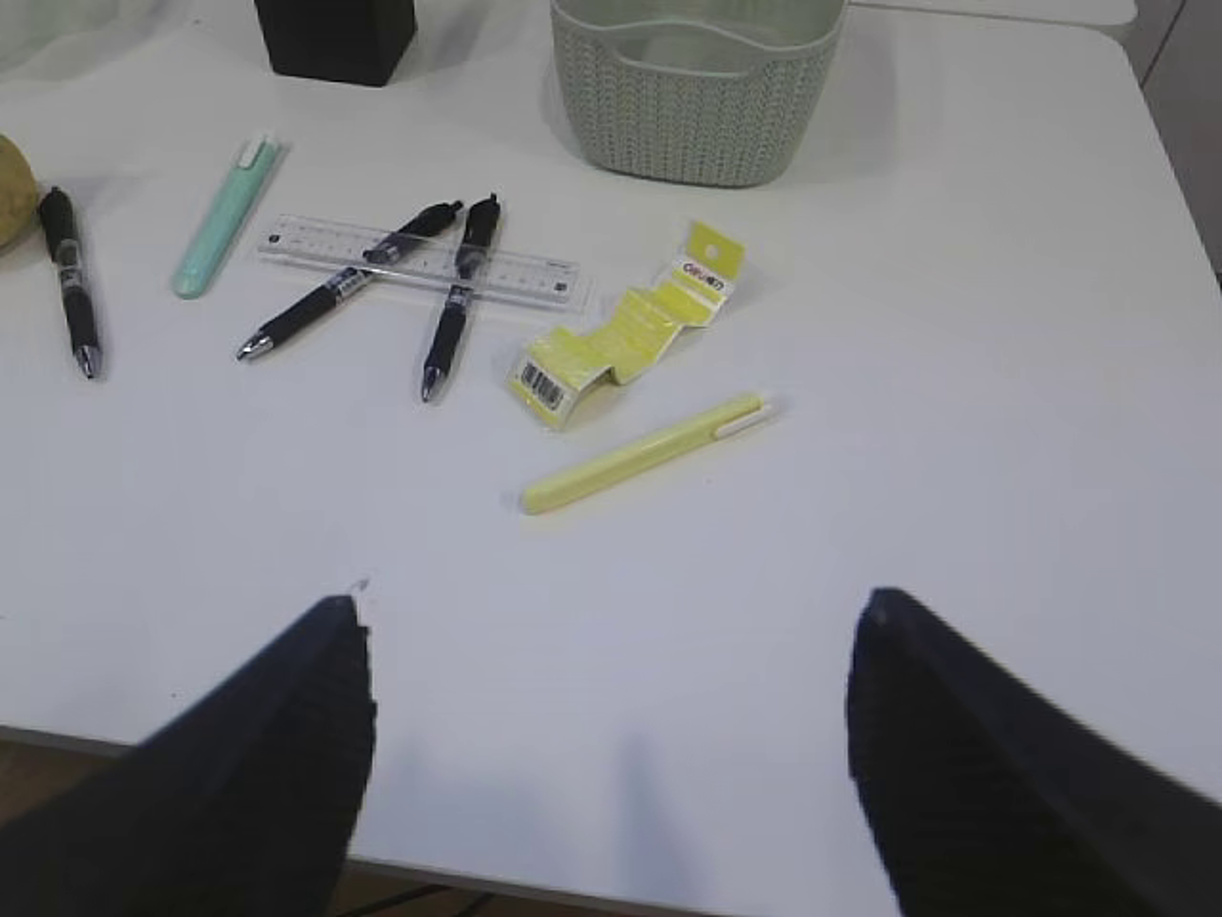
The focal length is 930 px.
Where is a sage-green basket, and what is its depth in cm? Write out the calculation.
Location: (684, 90)
Opposite edges: (564, 93), (820, 93)
Size in the image = 820 - 564 = 256 px
Physical size ≈ 13.5 cm
Depth = focal length · physical size / size in the image = 930 · 13.5 / 256 = 49.0 cm
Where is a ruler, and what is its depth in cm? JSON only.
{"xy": [531, 281], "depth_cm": 46.2}
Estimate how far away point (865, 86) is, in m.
0.60
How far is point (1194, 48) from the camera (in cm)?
121.4
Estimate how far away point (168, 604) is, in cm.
36.4
